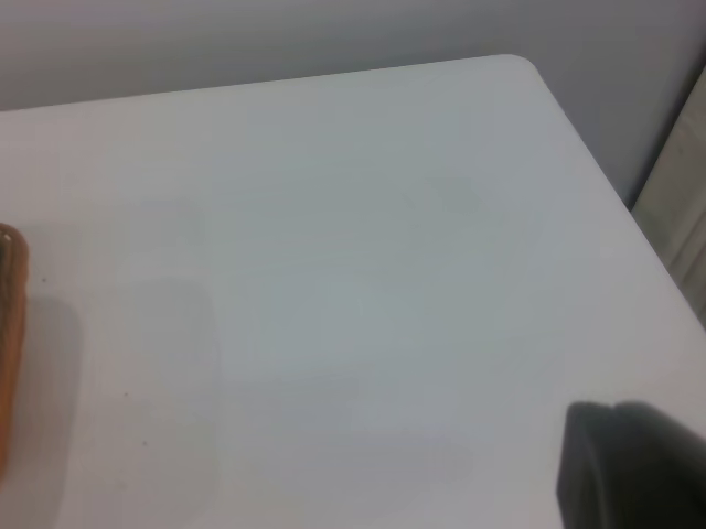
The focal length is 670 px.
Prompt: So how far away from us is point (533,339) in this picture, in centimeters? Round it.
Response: 49 cm

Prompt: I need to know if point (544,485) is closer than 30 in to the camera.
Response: yes

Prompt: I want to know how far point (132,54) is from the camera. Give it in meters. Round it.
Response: 0.71 m

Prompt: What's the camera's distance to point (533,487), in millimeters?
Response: 419 mm

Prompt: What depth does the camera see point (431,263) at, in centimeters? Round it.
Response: 54 cm

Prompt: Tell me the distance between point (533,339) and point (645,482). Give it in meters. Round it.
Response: 0.41 m

